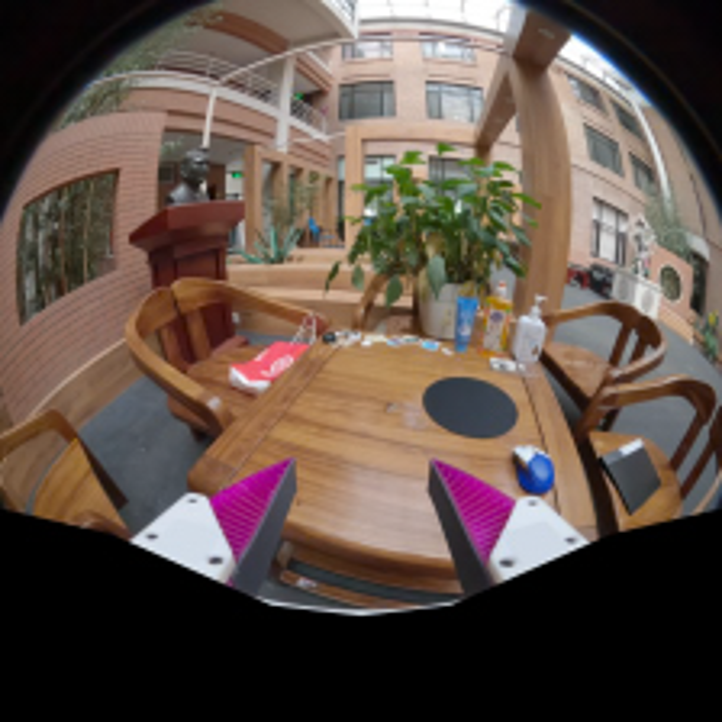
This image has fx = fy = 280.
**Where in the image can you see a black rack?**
not in frame

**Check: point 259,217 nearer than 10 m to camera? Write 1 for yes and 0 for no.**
1

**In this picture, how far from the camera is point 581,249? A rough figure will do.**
5.1 m

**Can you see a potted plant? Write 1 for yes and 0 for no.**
1

